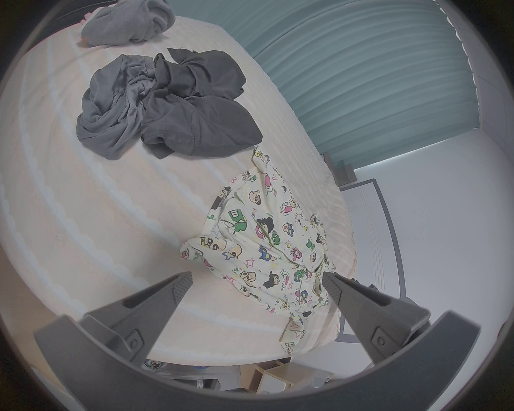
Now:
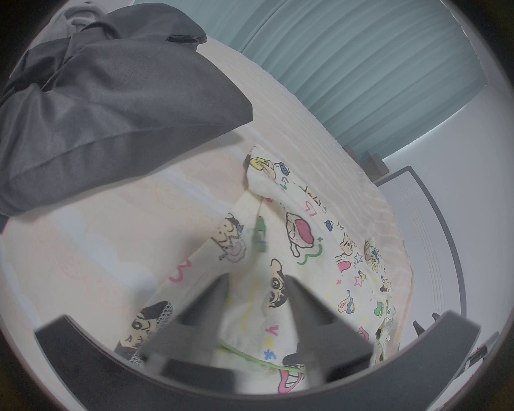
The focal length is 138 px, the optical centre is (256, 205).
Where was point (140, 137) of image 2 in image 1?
[232, 145]
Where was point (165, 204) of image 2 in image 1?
[232, 166]
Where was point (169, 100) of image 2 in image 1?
[239, 133]
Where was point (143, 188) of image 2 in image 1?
[226, 160]
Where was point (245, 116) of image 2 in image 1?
[258, 141]
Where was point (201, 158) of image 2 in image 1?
[241, 153]
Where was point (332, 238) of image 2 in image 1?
[286, 199]
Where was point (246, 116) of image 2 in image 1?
[259, 141]
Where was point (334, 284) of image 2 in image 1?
[284, 217]
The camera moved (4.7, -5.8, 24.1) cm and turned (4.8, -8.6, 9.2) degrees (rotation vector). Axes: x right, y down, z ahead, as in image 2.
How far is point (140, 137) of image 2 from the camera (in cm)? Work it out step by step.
Same point in image 1: (232, 145)
Lens distortion: too large to triangulate
Depth by eye ≈ 6.6 cm
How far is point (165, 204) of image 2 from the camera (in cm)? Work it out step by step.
Same point in image 1: (232, 166)
Lens distortion: too large to triangulate
Depth by eye ≈ 8.9 cm
